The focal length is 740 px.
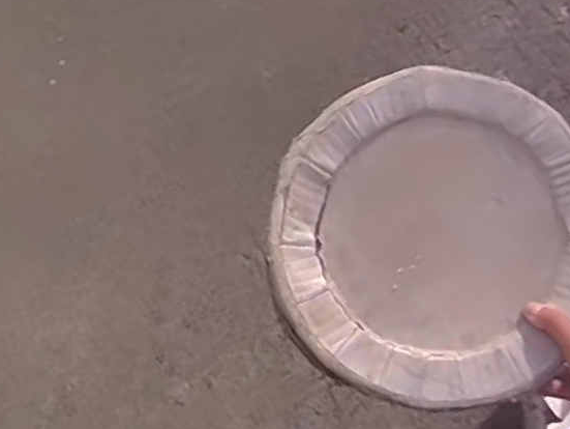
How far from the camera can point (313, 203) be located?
2.131ft

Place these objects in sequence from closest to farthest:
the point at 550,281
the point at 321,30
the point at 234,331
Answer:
the point at 550,281
the point at 234,331
the point at 321,30

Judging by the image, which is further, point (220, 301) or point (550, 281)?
point (220, 301)

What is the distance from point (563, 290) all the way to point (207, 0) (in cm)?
116.0

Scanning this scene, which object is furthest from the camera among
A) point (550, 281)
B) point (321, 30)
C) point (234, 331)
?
point (321, 30)

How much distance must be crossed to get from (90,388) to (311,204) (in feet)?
2.826

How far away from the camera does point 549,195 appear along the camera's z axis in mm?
649

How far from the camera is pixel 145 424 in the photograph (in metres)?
1.327

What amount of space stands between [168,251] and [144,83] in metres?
0.379

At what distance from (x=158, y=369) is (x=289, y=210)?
80.7 centimetres

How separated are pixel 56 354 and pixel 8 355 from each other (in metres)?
0.087

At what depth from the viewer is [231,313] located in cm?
136.8

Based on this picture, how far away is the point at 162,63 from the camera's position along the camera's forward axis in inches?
61.74

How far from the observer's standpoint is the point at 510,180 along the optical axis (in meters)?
0.655

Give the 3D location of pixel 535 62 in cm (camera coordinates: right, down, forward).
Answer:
(50.2, -30.4, 146.6)

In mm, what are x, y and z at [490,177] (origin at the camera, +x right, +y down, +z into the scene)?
(185, -33, 657)

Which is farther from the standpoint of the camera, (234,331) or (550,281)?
(234,331)

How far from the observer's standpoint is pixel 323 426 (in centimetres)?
129.7

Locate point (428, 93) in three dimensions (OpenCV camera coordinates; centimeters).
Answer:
(12.8, -10.7, 65.4)

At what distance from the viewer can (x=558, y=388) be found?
64.4cm

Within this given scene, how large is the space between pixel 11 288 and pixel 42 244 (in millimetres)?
101

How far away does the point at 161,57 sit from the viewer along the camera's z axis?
1571mm

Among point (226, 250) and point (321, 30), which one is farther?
point (321, 30)
